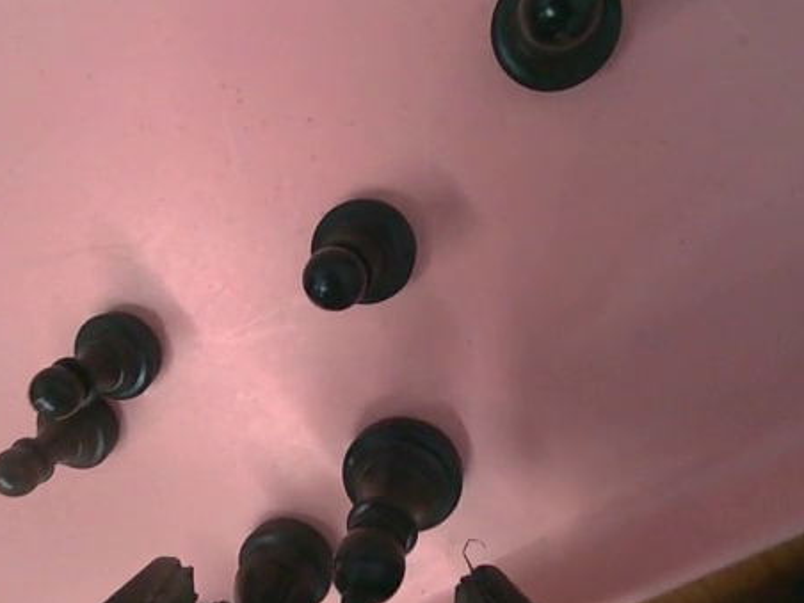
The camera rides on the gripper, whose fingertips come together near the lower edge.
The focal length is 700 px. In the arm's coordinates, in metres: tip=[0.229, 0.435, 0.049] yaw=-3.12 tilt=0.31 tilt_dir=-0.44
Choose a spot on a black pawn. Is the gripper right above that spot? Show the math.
Black pawn: at (402, 470)
Going straight down, the gripper lands at: (330, 599)
Offset right in the image ≈ 0.005 m
Offset up in the image ≈ 0.010 m
Image right, in the arm's axes = (cos(yaw), sin(yaw)) = (cos(-3.12), sin(-3.12)) = (-1.000, -0.022)
Image up, in the arm's axes = (-sin(yaw), cos(yaw)) = (0.022, -1.000)
Move = offset right * image right + offset up * image up = 0.005 * (-1.000, -0.022) + 0.010 * (0.022, -1.000) = (-0.005, -0.010) m
New position = tip + move = (0.229, 0.435) + (-0.005, -0.010) = (0.224, 0.425) m
Distance to move = sqrt((-0.005)^2 + (-0.010)^2) = 0.011 m
Lined up (within 0.02 m)? 0.011 < 0.02, so yes
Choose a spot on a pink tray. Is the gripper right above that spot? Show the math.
Pink tray: at (639, 322)
Going straight down, the gripper lands at: (330, 599)
Offset right in the image ≈ 0.038 m
Offset up in the image ≈ 0.035 m
Image right, in the arm's axes = (cos(yaw), sin(yaw)) = (cos(-3.12), sin(-3.12)) = (-1.000, -0.022)
Image up, in the arm's axes = (-sin(yaw), cos(yaw)) = (0.022, -1.000)
Move = offset right * image right + offset up * image up = 0.038 * (-1.000, -0.022) + 0.035 * (0.022, -1.000) = (-0.037, -0.036) m
New position = tip + move = (0.229, 0.435) + (-0.037, -0.036) = (0.192, 0.399) m
Distance to move = sqrt((-0.037)^2 + (-0.036)^2) = 0.052 m
Lined up (within 0.02 m)? 0.052 >= 0.02, so no
